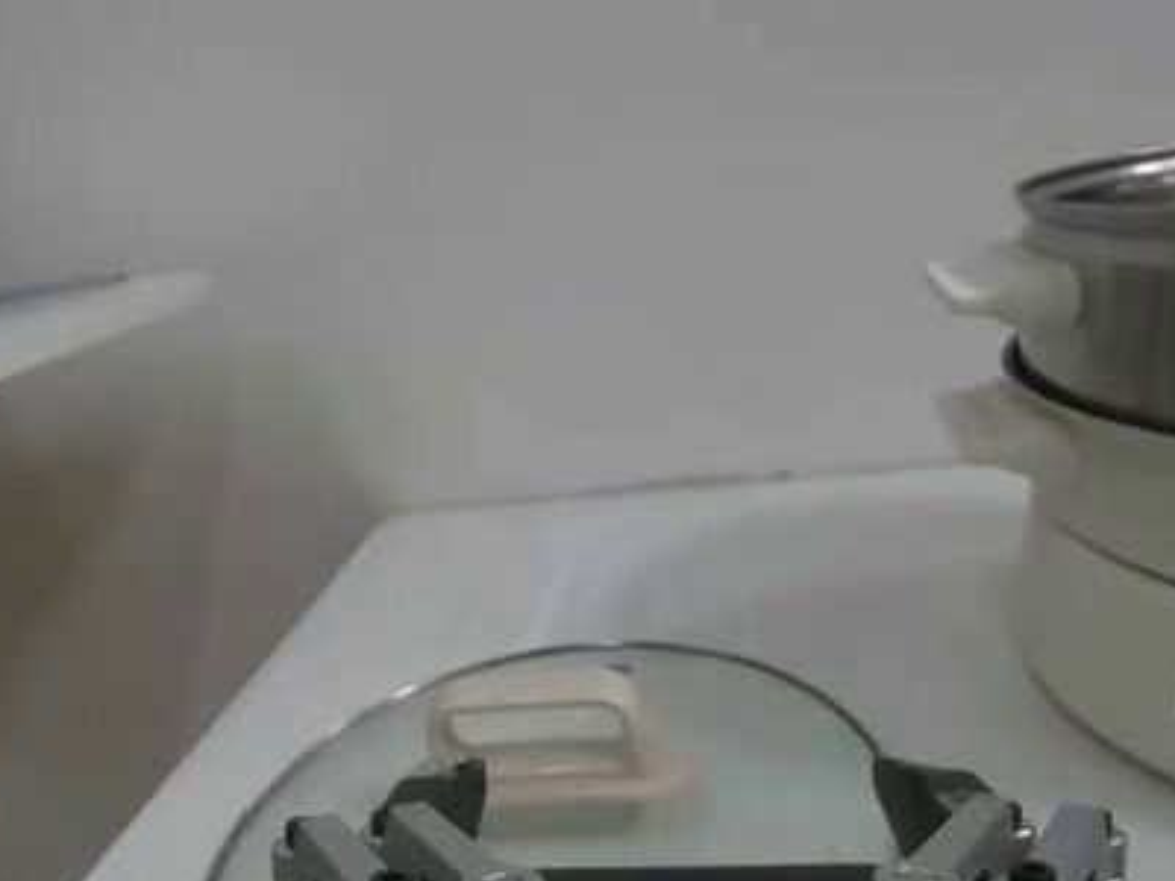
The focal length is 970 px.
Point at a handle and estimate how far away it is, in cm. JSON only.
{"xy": [1006, 283], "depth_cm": 35.8}
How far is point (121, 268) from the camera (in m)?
0.730
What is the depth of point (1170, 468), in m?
0.325
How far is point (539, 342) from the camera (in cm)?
72.2
